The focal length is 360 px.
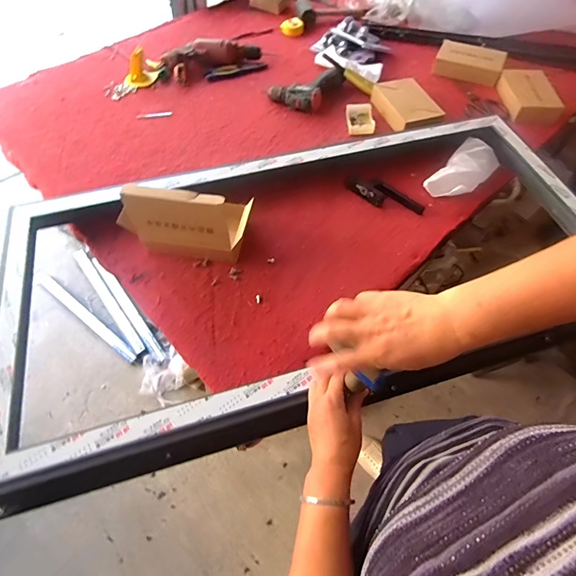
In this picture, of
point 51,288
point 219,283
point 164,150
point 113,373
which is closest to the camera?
point 219,283

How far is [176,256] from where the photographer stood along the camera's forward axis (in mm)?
728

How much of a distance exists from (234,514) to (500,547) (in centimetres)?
121.0

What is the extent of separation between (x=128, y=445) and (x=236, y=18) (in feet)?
4.654

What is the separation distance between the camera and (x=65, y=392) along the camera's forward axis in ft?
4.553

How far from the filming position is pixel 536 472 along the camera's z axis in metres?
0.226

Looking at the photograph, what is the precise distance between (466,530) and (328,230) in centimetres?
61.1

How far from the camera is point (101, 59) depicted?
1.126m

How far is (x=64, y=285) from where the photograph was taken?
162.5 centimetres

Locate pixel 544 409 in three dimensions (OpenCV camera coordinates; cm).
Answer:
(93.4, 44.3, 129.3)

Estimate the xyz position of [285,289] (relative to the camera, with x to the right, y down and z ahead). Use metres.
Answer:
(-0.004, 0.002, 0.690)

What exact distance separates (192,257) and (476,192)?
654mm

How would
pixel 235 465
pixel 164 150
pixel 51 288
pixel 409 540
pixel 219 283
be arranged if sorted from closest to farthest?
pixel 409 540, pixel 219 283, pixel 164 150, pixel 235 465, pixel 51 288

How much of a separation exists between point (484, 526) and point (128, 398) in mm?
1414

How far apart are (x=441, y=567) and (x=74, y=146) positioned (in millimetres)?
1084

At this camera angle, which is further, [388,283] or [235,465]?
[235,465]

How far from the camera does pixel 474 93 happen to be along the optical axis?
3.350ft

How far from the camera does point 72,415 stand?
1.332 meters

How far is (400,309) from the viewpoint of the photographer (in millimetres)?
362

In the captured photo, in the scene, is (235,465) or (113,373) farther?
(113,373)

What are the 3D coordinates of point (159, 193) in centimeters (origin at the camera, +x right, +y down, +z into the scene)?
(-21.6, -16.0, 60.8)

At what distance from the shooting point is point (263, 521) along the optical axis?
3.908 feet

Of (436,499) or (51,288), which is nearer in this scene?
(436,499)
